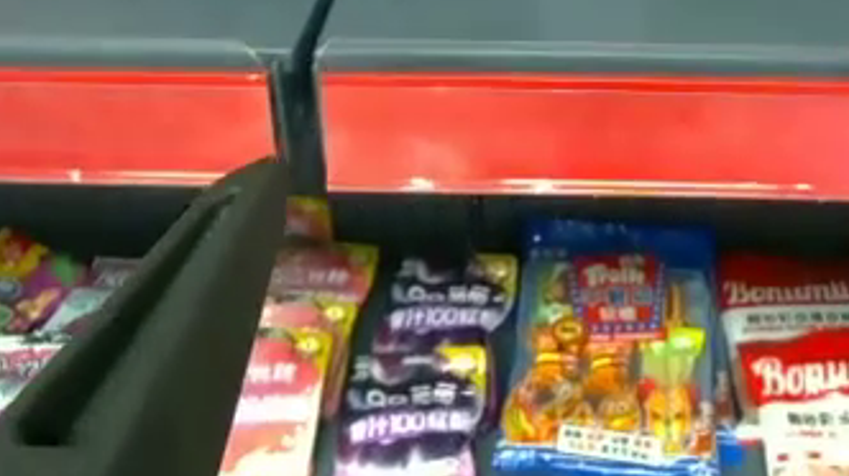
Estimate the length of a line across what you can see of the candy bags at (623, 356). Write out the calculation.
Real span: about 14.7 cm
Opposite edges: (517, 349), (711, 362)
Span in the image = sqrt((711 - 517)^2 + (362 - 349)^2) = 194 px
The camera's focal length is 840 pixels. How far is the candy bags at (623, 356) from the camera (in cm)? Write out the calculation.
Distance = focal length * real span / span in the image = 840 * 14.7 / 194 = 63.6 cm
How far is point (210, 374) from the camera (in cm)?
9.8
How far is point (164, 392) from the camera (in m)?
0.086
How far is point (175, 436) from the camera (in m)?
0.089
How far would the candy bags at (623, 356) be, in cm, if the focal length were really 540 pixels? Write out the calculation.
Distance = focal length * real span / span in the image = 540 * 14.7 / 194 = 40.9 cm
